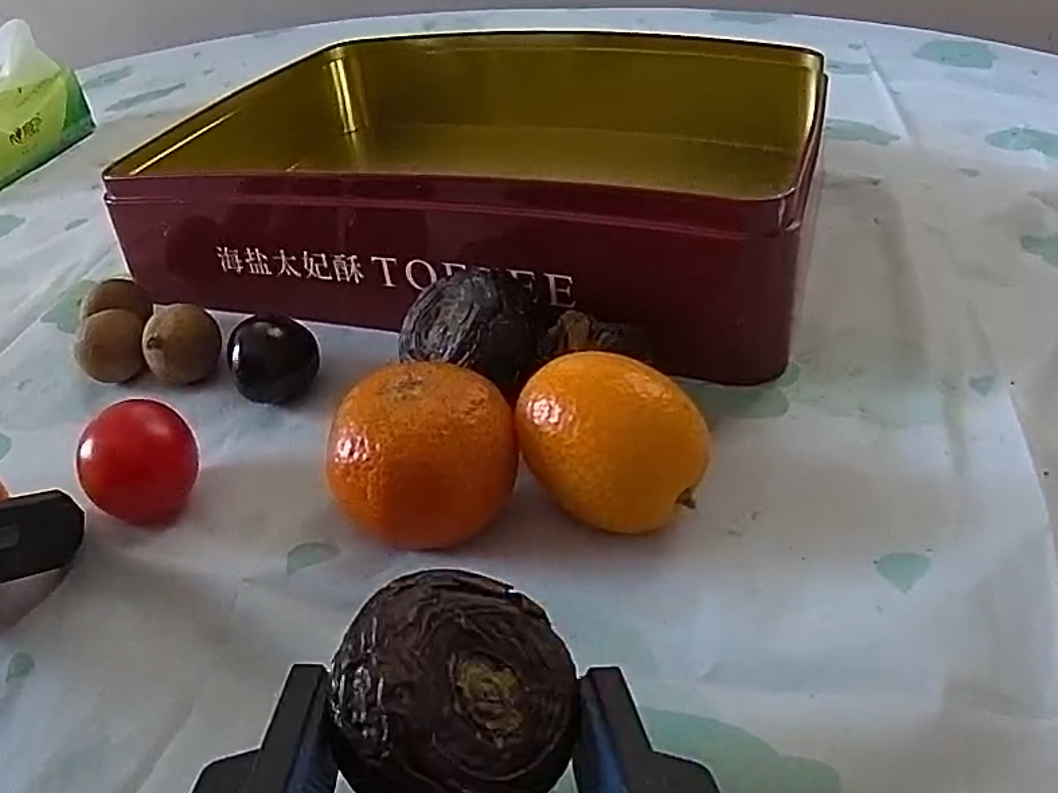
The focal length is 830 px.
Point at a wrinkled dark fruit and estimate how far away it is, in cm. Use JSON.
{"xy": [448, 686], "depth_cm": 10.8}
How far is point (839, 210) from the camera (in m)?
0.277
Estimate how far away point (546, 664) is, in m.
0.113
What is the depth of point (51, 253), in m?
0.355
